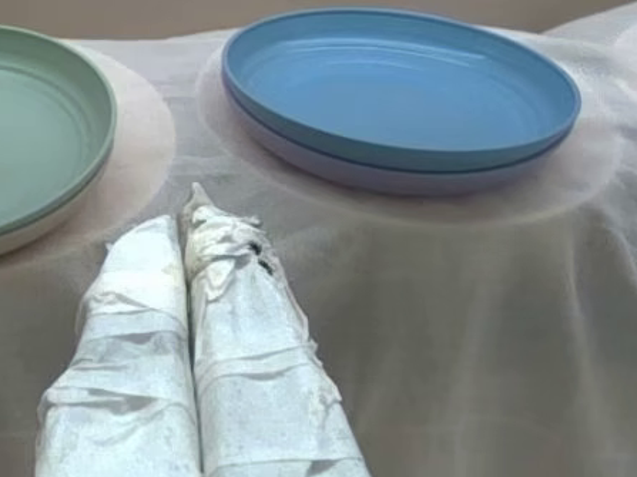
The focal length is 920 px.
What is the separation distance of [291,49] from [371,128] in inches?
3.74

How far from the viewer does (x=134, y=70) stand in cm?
57.2

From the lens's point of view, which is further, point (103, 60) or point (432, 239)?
point (103, 60)

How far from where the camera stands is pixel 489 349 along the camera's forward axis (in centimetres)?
49.8

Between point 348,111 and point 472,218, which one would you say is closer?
point 472,218

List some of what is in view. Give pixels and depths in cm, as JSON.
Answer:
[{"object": "blue plate", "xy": [402, 86], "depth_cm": 57.8}]

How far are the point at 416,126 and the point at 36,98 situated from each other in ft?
0.697

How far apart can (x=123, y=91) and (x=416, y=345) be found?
0.745ft

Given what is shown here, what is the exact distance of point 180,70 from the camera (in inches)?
22.56

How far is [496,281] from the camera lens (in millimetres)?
490

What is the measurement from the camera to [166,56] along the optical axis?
1.936 ft

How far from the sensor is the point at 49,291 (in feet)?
1.352

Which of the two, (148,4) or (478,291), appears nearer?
(478,291)

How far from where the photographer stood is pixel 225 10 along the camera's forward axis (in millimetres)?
733

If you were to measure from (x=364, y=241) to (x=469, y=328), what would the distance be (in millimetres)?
72

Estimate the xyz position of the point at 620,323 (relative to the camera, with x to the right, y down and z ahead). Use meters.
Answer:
(0.151, 0.045, 0.519)

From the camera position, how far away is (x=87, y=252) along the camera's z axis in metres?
0.427

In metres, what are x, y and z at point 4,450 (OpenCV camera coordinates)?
(-0.152, 0.104, 0.421)
